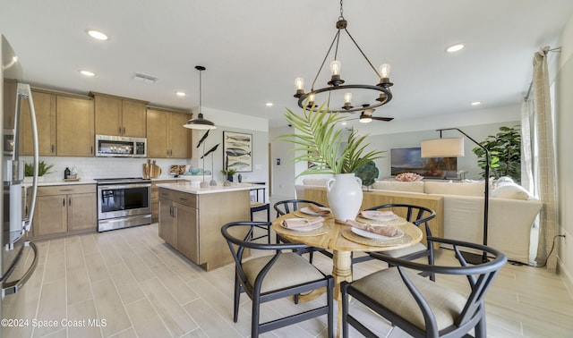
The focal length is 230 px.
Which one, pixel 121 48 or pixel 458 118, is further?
pixel 458 118

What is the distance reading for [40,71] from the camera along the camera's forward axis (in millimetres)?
3248

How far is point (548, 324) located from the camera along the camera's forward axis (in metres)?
1.65

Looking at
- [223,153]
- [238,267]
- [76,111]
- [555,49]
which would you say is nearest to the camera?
[238,267]

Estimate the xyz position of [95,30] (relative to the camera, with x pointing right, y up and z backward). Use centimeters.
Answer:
(-187, 136, -225)

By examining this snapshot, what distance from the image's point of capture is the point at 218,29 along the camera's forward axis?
2.25 m

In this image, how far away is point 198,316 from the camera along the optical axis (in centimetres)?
176

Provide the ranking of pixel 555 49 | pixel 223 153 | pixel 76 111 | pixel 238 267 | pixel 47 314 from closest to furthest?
pixel 238 267 → pixel 47 314 → pixel 555 49 → pixel 76 111 → pixel 223 153

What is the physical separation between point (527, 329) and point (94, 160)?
6222mm

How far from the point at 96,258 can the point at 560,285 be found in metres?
4.97

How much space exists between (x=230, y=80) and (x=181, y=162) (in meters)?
2.80

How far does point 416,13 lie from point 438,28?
403 mm

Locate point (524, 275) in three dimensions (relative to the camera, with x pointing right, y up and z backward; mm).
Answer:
(2449, -1102, -2359)

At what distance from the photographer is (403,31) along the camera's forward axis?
231 cm

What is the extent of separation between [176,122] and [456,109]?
6810 mm

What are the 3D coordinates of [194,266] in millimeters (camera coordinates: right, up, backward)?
(-1054, -1115, -2629)

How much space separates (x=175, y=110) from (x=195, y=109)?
49 centimetres

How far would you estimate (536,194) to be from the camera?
11.7ft

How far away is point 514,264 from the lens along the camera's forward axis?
2.62 m

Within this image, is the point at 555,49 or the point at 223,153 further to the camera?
the point at 223,153

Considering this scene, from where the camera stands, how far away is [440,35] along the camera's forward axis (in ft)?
7.83

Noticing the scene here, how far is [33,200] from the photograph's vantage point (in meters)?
1.37

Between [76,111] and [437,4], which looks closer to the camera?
[437,4]
